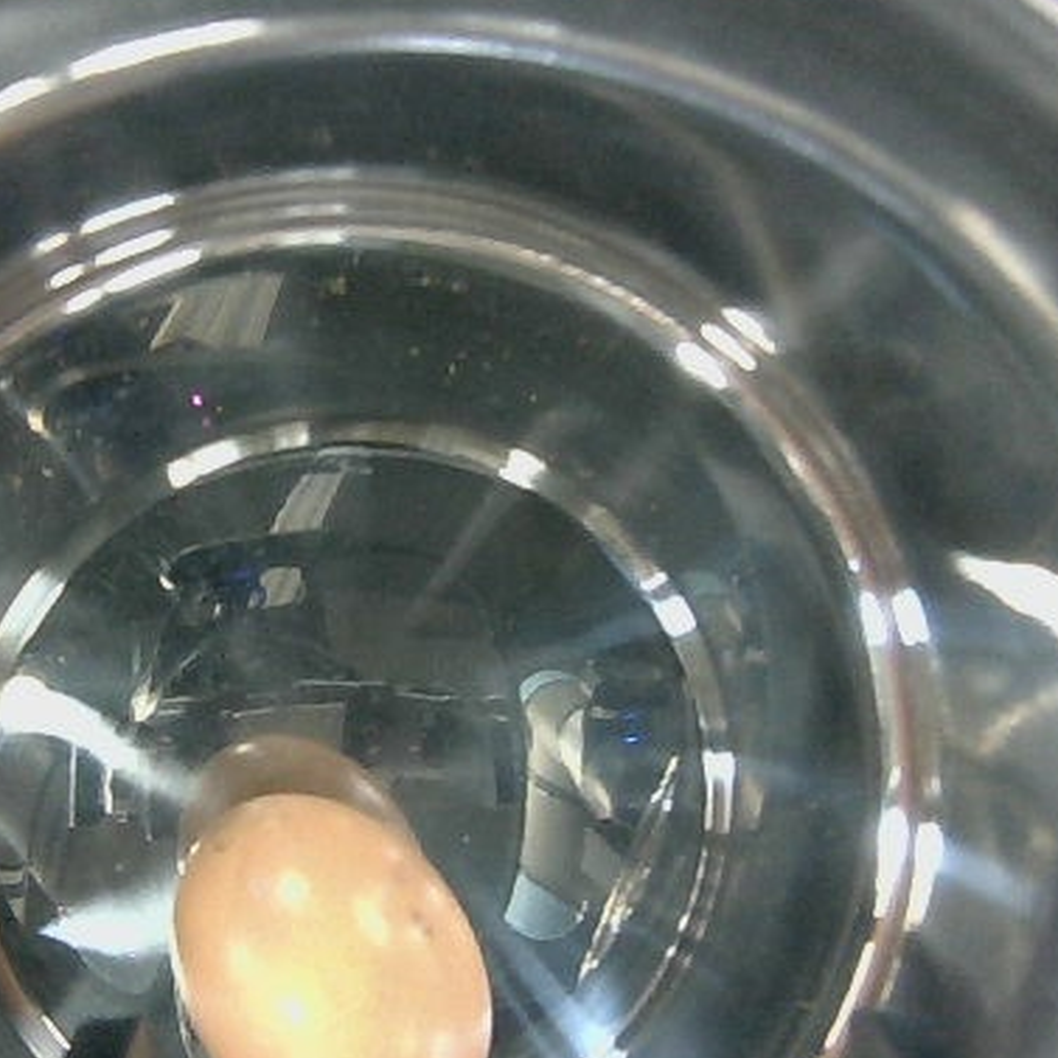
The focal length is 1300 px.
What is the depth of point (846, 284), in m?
0.182
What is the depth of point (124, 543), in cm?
22.4
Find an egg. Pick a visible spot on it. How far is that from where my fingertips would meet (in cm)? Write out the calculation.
Where the fingertips would meet: pixel (489, 1057), depth ≈ 16.0 cm
Egg: pixel (321, 944), depth ≈ 19.3 cm
Forward = object depth − fingertip depth = 19.3 − 16.0 = 3.3 cm
Right of the fingertips ≈ -2.3 cm
Down from the fingertips ≈ -0.5 cm
Straight-line distance = √(forward² + right² + down²) = √(3.3² + (-2.3)² + (-0.5)²) = 4.1 cm
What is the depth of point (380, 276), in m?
0.209
